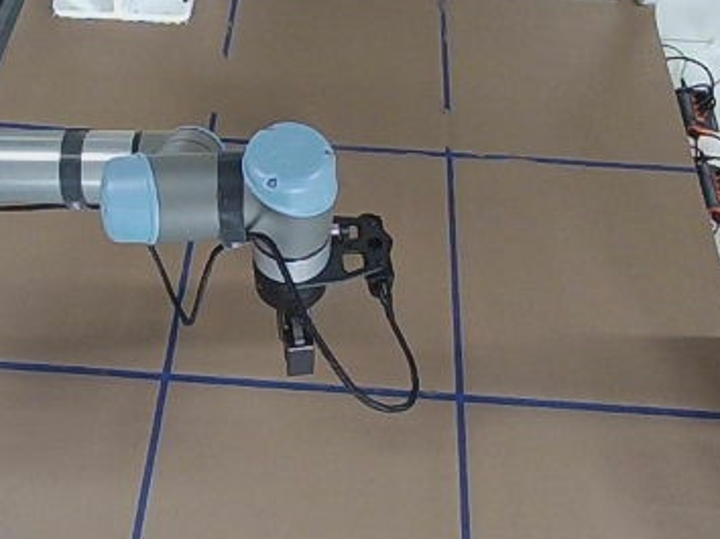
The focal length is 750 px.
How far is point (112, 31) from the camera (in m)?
1.40
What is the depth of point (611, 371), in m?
1.03
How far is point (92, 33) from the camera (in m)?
1.40
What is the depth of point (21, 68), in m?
1.35
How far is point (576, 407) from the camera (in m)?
1.00
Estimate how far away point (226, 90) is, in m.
1.32
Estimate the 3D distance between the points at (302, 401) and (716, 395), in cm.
55.6
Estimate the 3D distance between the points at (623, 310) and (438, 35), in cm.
58.8
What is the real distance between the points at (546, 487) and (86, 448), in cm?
58.7
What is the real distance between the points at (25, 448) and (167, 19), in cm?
78.2
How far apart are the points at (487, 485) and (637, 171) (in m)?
0.57
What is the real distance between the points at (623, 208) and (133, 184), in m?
0.86
